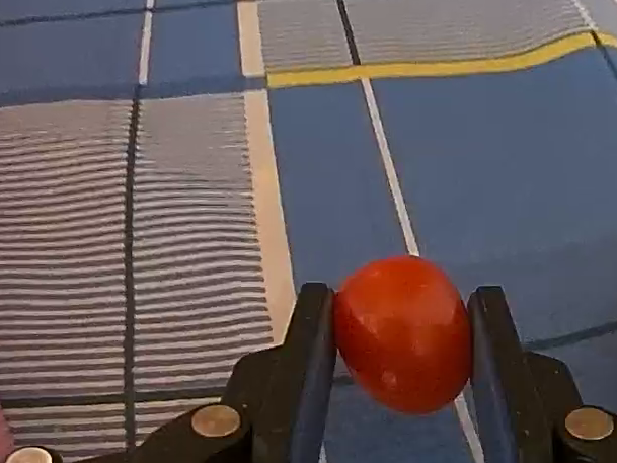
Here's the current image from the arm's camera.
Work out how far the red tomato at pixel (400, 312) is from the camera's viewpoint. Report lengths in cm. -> Around 11 cm
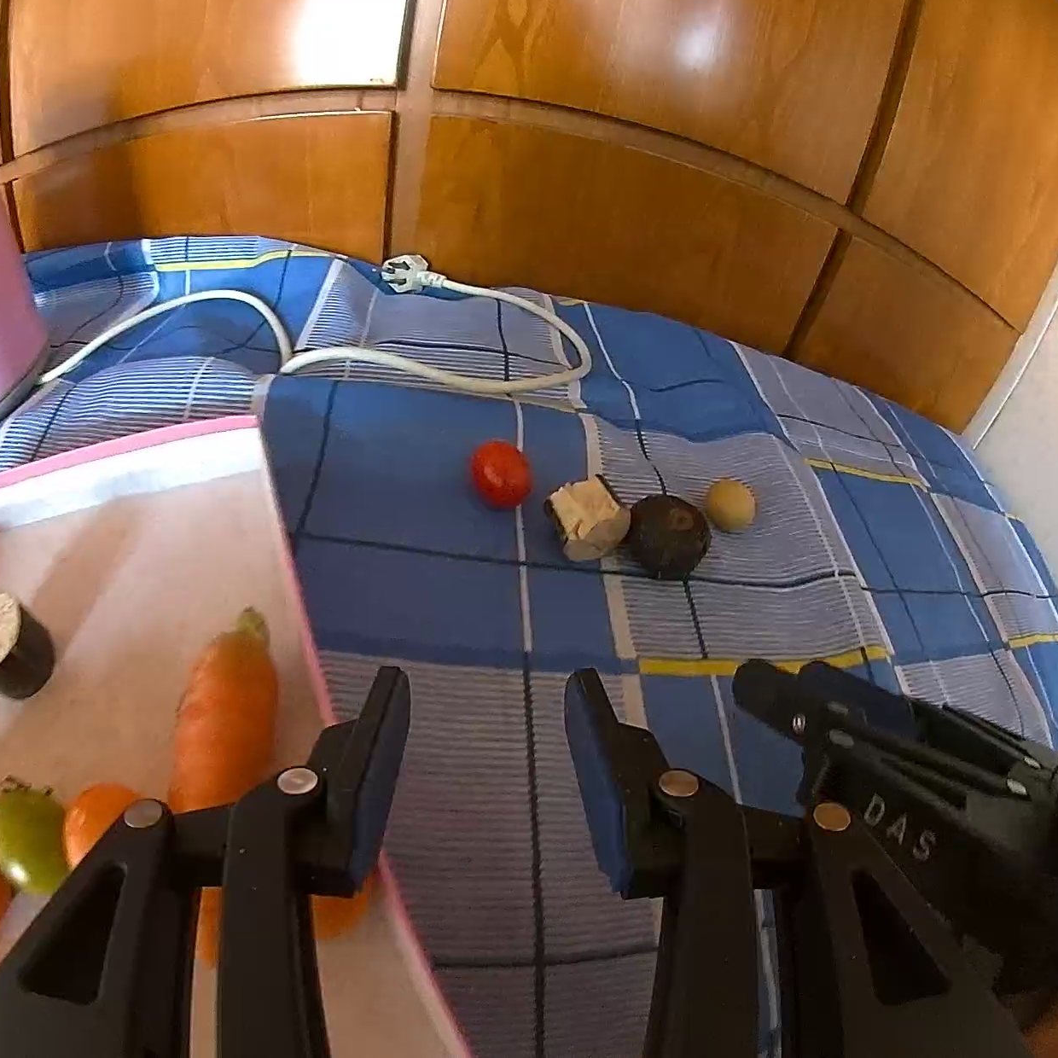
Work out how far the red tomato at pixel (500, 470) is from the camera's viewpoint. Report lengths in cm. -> Around 23 cm
